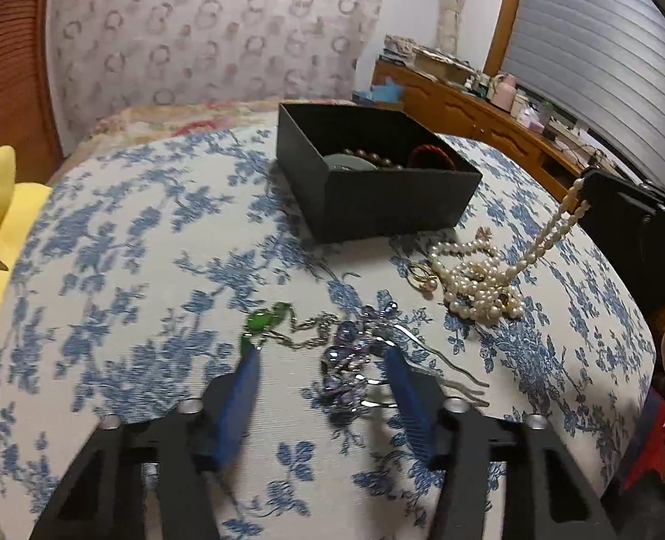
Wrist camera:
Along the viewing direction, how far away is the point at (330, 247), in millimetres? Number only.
189
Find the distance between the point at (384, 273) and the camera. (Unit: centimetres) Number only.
18.2
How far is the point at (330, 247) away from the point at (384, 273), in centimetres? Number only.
3.9
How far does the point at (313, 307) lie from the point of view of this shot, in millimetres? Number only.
156
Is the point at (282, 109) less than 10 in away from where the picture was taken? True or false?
True
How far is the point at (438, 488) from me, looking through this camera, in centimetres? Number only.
9.8
